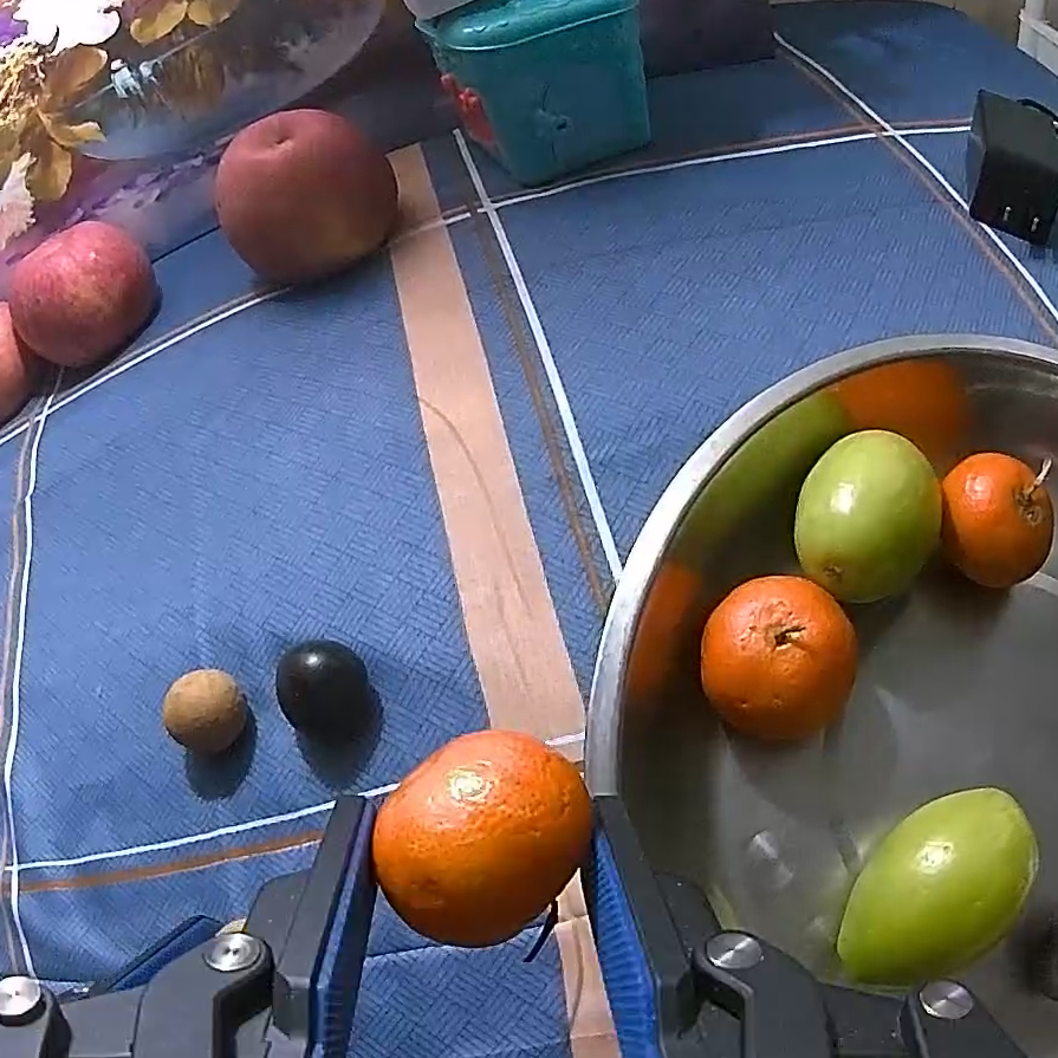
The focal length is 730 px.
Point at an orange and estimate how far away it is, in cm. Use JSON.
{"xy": [478, 839], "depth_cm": 9.8}
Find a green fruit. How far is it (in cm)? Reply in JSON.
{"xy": [938, 893], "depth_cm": 12.2}
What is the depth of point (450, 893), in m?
0.098
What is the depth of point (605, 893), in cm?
9.9
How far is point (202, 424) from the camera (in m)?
0.270
